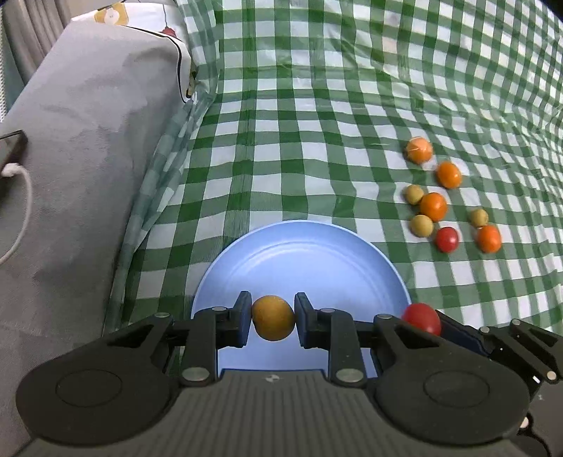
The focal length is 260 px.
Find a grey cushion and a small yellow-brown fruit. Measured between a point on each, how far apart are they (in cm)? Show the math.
Grey cushion: pixel (81, 141), depth ≈ 17.5 cm
Small yellow-brown fruit: pixel (273, 317), depth ≈ 12.6 cm
Offset in the image plane ≈ 21.2 cm
Depth offset = 17.5 - 12.6 = 4.9 cm
Straight-line distance = sqrt(offset in the image plane^2 + depth offset^2) = sqrt(21.2^2 + 4.9^2) = 21.8 cm
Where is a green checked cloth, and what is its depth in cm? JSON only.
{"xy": [317, 123], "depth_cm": 35.6}
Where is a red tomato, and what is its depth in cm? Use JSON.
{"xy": [447, 239], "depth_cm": 25.7}
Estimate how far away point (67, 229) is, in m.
0.16
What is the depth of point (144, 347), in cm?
6.7
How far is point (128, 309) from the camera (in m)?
0.22
